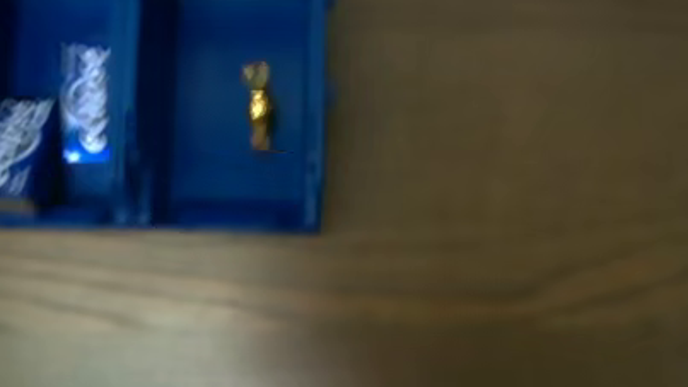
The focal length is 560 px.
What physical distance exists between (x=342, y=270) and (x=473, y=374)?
0.10 metres

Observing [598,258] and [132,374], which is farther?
[598,258]

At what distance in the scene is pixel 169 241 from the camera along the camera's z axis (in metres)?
0.33

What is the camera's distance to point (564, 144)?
1.222 feet

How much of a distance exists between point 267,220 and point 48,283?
0.454ft

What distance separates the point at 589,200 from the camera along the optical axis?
1.202 feet

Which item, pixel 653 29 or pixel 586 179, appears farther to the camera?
pixel 653 29

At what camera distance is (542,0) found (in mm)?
392

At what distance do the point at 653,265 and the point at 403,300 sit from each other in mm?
158

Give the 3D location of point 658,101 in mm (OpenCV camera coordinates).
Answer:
(201, -58, 387)

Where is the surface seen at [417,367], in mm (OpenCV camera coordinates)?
(43, 104, 331)

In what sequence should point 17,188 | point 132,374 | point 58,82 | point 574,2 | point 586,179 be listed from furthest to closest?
point 574,2
point 586,179
point 58,82
point 132,374
point 17,188

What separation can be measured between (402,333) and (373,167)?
4.05 inches

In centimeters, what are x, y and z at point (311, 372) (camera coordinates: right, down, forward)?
(-2.0, 10.6, 32.3)

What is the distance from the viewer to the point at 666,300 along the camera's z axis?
1.177 ft

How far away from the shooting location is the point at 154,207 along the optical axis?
0.978 ft

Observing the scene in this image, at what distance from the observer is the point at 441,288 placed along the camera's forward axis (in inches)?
13.51

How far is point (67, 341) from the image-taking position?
1.015 ft

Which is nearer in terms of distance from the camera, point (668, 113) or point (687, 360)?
point (687, 360)

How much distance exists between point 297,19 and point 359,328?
197mm

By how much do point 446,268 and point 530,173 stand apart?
0.08 metres

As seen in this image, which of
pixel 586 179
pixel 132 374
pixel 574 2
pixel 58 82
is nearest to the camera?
pixel 132 374

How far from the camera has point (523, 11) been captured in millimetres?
389
